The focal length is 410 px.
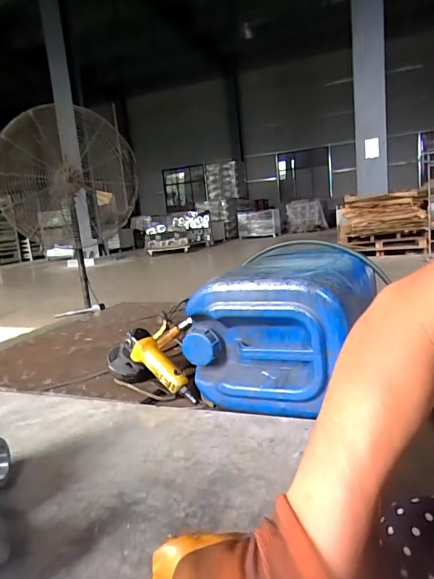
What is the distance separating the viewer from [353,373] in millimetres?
306

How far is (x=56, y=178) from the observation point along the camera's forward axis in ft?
7.385

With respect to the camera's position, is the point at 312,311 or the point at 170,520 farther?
the point at 312,311

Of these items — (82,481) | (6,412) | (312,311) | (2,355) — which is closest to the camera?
(82,481)

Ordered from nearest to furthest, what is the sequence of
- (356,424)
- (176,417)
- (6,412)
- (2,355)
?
(356,424) < (176,417) < (6,412) < (2,355)

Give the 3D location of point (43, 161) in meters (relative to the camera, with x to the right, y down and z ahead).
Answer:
(-0.903, -0.670, 2.150)

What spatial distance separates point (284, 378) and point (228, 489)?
0.224 m

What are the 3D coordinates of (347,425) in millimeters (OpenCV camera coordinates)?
(91, 95, 289)

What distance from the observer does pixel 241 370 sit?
2.367ft

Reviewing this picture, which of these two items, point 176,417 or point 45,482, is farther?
point 176,417

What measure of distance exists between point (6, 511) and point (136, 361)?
14.66 inches

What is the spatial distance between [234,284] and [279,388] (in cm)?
18.5

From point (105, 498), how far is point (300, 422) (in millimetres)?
303

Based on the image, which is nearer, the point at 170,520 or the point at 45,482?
the point at 170,520

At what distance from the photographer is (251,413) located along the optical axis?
0.695m

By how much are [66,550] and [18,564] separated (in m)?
0.048

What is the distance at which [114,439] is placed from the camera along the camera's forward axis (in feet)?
2.139

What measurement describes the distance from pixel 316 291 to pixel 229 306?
142 millimetres

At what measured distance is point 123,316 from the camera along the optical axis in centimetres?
153.1

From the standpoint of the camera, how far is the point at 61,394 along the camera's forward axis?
856 millimetres

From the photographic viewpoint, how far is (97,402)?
796mm

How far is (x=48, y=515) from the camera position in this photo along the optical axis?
1.597 feet

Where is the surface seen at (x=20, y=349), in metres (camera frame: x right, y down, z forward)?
(-0.565, 0.173, 1.184)
